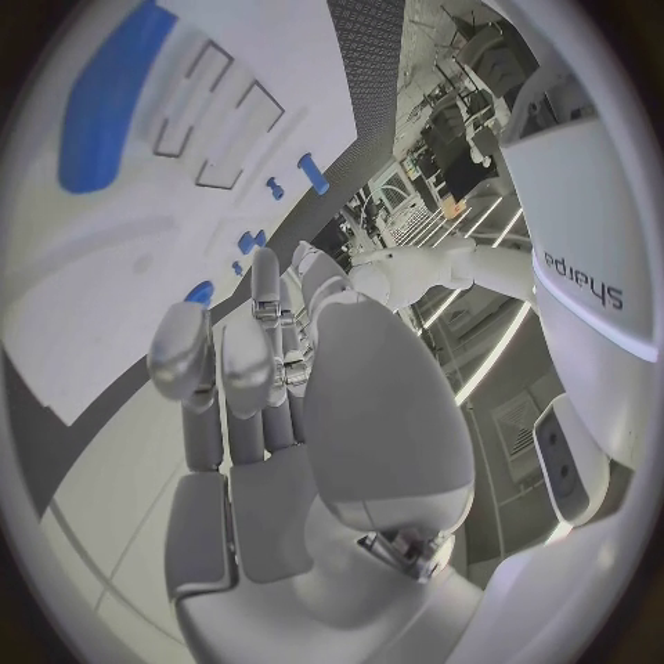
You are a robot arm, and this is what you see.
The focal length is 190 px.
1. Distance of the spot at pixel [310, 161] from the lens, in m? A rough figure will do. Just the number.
0.19
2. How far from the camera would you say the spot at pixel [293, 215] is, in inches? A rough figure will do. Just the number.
14
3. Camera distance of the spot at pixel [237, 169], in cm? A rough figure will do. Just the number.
12
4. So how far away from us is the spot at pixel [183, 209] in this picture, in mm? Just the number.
116
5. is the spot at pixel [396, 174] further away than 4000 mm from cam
Nope
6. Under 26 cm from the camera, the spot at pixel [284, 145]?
Yep
